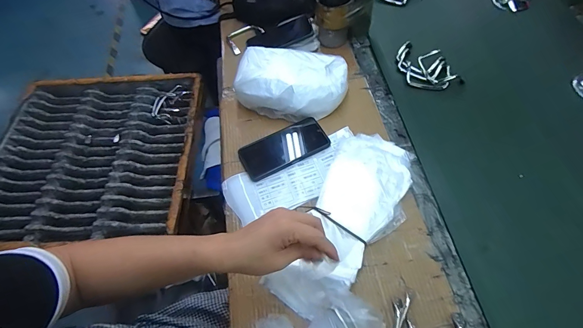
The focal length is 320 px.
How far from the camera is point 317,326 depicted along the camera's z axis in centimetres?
42.3

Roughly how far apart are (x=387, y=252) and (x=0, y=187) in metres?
0.955

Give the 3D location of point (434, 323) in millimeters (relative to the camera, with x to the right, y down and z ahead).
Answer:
(201, 223, 449)

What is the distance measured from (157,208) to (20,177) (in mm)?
396

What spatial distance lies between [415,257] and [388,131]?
9.64 inches

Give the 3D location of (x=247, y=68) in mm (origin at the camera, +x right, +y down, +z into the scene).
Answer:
(-84, -184, 616)

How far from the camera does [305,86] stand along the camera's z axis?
2.014ft

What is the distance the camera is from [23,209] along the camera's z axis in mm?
790

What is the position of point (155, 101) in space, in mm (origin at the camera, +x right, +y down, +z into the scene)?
(-410, -189, 966)

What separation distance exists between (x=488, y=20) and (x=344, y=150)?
558mm

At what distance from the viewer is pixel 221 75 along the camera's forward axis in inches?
29.58

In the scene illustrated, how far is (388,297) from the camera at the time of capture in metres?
0.468

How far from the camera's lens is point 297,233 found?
35.5 cm

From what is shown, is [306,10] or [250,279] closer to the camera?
[250,279]

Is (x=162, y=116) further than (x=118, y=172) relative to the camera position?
Yes

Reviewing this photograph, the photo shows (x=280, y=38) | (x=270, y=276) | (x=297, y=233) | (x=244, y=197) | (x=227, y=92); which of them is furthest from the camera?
(x=280, y=38)

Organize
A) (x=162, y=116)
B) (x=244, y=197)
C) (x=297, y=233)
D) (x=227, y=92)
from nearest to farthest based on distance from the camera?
(x=297, y=233) < (x=244, y=197) < (x=227, y=92) < (x=162, y=116)

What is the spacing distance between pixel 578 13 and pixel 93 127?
1.309 metres

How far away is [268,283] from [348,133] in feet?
1.024

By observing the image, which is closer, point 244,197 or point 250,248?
point 250,248

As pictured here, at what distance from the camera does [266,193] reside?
566 mm

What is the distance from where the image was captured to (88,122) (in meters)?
0.940

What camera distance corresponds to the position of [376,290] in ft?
1.557
